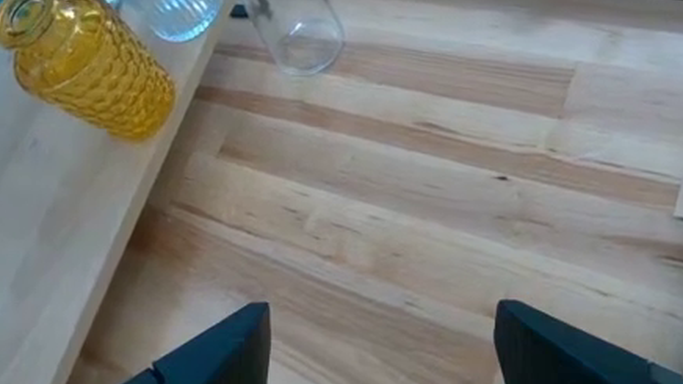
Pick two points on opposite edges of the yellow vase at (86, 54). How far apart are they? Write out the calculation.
True size ≈ 6.6 cm
Opposite edges: (61, 105), (110, 7)
Apparent size = √((110 − 61)² + (105 − 7)²) = 110 px
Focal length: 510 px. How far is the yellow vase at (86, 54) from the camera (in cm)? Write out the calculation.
Distance from the camera = focal length × true size / apparent size = 510 × 6.6 / 110 = 30.6 cm
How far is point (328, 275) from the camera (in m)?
0.34
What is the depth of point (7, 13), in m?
0.29
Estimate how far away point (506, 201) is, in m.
0.32
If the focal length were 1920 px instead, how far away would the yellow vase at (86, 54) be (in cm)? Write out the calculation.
Distance from the camera = focal length × true size / apparent size = 1920 × 6.6 / 110 = 115.2 cm
